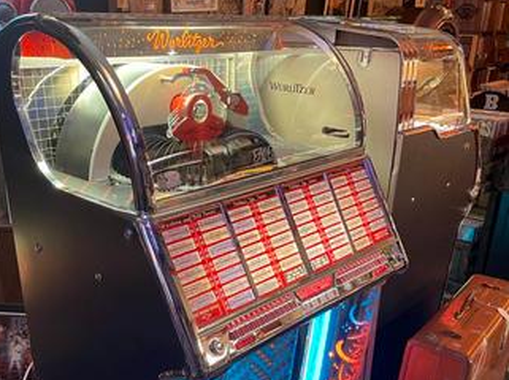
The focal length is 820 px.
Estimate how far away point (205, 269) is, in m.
1.716
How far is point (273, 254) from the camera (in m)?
1.862
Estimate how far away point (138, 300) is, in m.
1.722
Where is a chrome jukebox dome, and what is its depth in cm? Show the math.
Position in the image: (183, 103)
Opposite edges: (18, 103), (357, 100)
Size in the image = √((357 − 18)² + (103 − 100)²) = 339 px
Physical size ≈ 82.1 cm
Depth = focal length × physical size ÷ size in the image = 820 × 82.1 ÷ 339 = 198.6 cm
